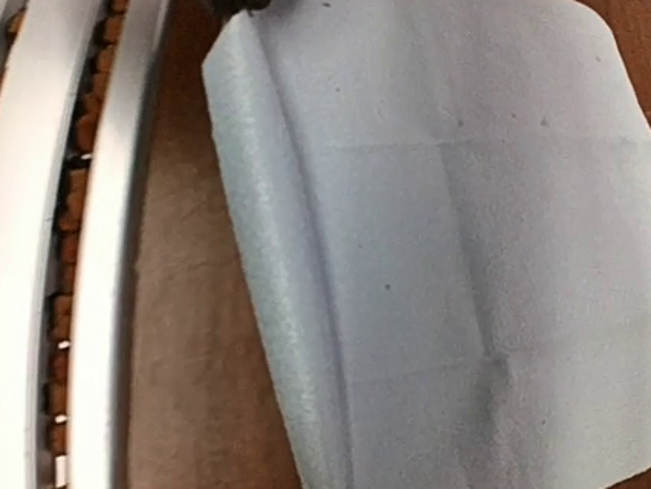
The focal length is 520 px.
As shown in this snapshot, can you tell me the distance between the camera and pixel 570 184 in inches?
4.76

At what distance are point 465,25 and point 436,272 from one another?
70mm

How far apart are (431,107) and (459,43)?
23 millimetres

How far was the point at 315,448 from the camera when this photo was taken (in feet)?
0.32

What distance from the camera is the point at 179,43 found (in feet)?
0.39

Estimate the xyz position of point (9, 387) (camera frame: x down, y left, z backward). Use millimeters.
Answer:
(30, 68, -94)

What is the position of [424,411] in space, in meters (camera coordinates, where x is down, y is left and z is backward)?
(0.035, -0.021, -0.103)

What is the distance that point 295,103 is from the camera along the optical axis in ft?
0.37

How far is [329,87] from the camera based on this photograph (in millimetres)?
116

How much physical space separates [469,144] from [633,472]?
0.09m

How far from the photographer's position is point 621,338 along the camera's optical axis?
0.368 feet

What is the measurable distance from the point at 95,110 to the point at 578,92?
0.415 feet

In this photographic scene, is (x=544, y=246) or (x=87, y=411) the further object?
(x=544, y=246)

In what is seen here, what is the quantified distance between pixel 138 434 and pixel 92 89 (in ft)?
0.27

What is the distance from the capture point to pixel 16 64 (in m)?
0.11

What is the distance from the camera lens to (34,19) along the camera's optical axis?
11.6 cm

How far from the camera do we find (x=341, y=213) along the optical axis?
110 millimetres

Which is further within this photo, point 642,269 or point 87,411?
point 642,269

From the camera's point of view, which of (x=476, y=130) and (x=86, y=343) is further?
(x=476, y=130)

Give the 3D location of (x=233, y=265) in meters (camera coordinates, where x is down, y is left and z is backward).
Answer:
(0.004, 0.019, -0.106)

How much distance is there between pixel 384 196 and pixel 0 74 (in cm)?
10.5
